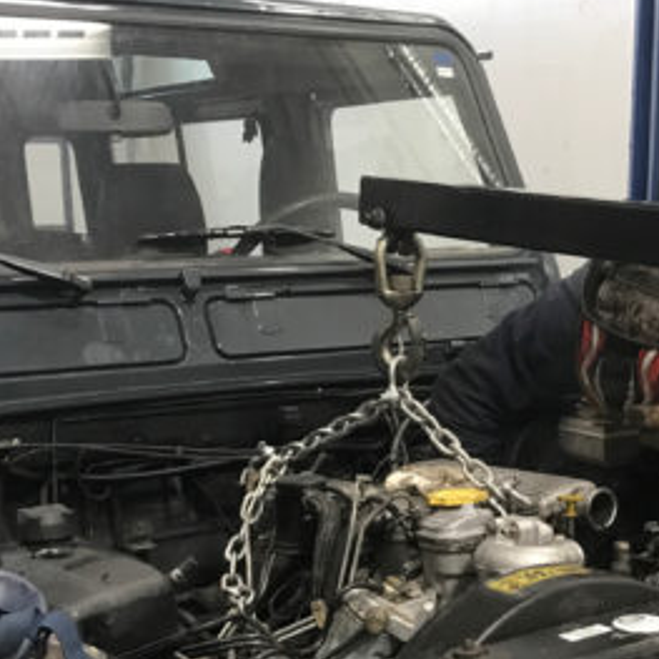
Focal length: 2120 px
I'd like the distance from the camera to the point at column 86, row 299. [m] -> Approximately 3.301m.
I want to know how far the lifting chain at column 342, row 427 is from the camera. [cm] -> Approximately 301.3cm.
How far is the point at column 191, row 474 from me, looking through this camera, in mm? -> Approximately 3259mm.
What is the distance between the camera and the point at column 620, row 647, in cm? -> Approximately 241.5cm.
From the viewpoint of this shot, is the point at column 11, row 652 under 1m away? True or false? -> False.
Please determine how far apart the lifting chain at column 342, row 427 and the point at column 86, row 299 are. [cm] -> Approximately 54.3cm.
